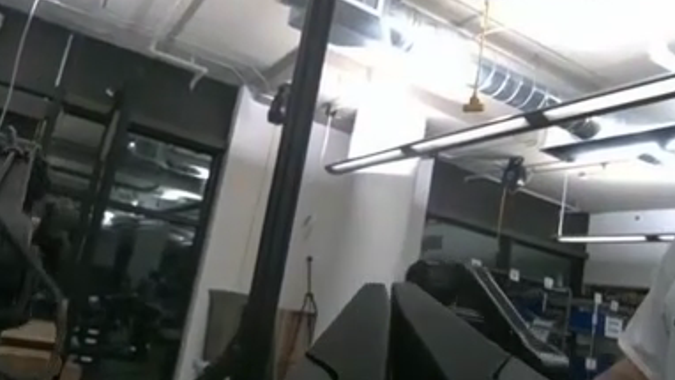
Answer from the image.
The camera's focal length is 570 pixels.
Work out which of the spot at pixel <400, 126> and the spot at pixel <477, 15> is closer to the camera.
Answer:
spot at pixel <477, 15>
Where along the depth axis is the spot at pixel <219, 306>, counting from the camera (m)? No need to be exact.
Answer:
2.8
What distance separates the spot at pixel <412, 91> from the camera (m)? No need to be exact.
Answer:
4.2
